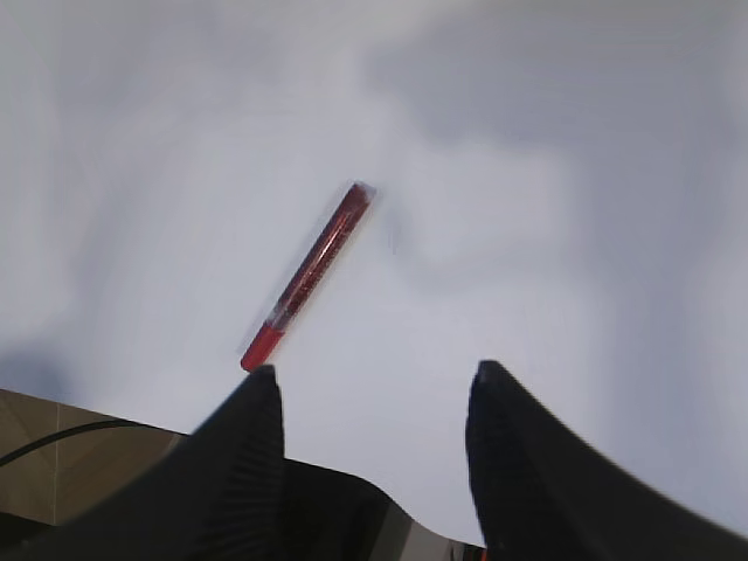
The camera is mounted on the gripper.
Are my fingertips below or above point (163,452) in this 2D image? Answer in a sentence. The fingertips appear above point (163,452) in the 2D image.
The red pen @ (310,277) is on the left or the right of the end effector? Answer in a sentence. With the gripper as reference, the red pen @ (310,277) sits to the left.
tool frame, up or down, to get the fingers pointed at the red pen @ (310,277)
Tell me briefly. Move the gripper down.
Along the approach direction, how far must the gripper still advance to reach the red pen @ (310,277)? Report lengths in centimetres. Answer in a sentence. Counting only the direction the gripper points, the red pen @ (310,277) is ahead of the jaw tips by 19.7 centimetres.
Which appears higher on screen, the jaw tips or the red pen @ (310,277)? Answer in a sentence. In the image, the red pen @ (310,277) appears higher than the jaw tips.
